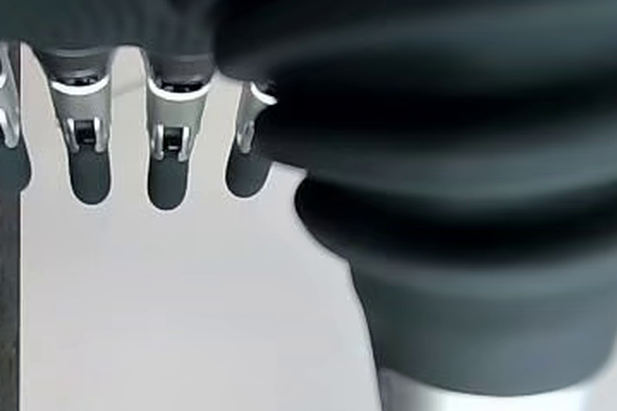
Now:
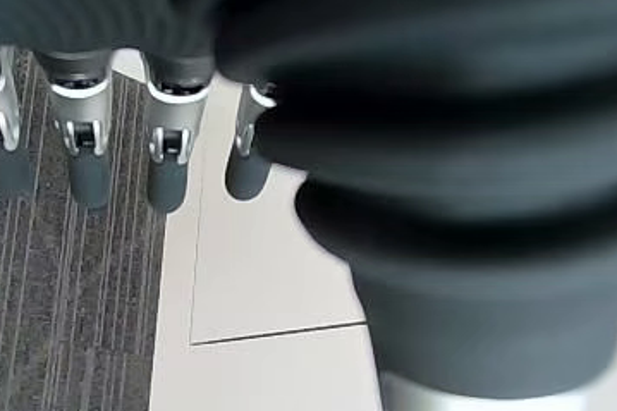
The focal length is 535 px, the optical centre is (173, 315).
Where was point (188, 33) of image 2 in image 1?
on the gripper
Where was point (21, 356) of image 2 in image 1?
out of view
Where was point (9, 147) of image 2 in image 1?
on the gripper
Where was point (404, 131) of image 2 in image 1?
on the gripper
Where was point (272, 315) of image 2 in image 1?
hidden
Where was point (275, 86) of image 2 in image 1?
on the gripper
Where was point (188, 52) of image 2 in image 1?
on the gripper
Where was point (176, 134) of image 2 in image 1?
on the gripper
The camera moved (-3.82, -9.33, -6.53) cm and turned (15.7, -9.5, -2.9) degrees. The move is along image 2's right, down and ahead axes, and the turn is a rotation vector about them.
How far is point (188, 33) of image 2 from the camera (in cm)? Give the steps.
In image 1: it moves with the camera, so can't triangulate
Estimated depth: about 7.0 cm
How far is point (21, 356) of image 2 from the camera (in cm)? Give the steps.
In image 1: out of view, so can't triangulate
Estimated depth: about 70.2 cm
